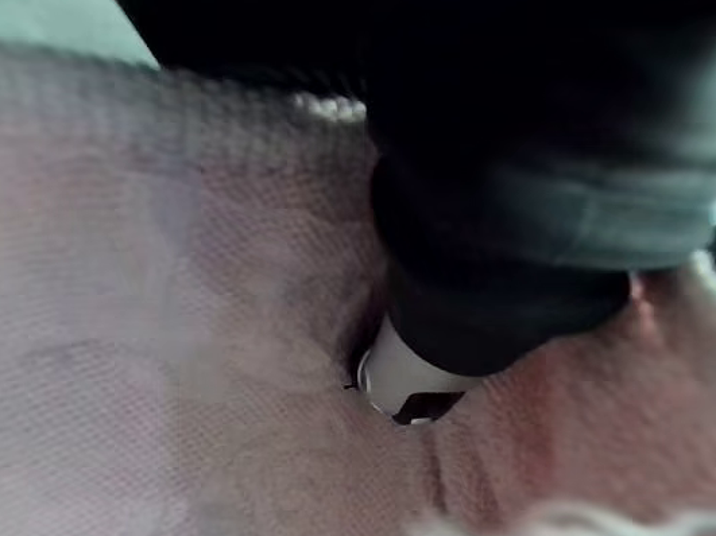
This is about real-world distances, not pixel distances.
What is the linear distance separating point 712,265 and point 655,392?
45 millimetres

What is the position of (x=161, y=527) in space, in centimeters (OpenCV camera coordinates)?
(-7.7, 10.2, 16.1)

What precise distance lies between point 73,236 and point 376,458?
0.442 feet

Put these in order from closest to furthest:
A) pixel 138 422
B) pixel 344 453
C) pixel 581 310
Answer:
1. pixel 581 310
2. pixel 344 453
3. pixel 138 422

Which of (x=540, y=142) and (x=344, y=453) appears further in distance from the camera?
(x=344, y=453)

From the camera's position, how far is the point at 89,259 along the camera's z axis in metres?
0.158

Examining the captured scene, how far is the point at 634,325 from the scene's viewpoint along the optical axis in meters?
0.082

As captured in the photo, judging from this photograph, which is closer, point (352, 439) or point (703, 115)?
point (703, 115)

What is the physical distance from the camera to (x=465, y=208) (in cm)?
7.8

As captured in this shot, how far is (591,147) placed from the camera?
0.198 ft

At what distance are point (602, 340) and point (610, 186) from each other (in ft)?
0.151

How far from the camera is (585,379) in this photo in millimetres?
106

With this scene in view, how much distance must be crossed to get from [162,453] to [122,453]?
0.014 metres

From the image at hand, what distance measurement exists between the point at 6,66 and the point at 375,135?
64 mm

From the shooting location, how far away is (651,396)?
0.350 feet

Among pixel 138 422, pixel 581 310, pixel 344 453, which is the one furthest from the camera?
pixel 138 422

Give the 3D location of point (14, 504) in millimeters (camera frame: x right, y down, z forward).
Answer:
(-126, 87, 152)

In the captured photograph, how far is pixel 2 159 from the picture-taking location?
0.149 m

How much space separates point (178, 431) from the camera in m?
0.163

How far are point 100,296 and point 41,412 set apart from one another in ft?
0.158

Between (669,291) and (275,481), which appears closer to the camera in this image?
(669,291)

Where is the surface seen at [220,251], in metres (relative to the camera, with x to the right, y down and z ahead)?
(-0.051, -0.006, 0.155)

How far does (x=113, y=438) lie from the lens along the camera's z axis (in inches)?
6.33
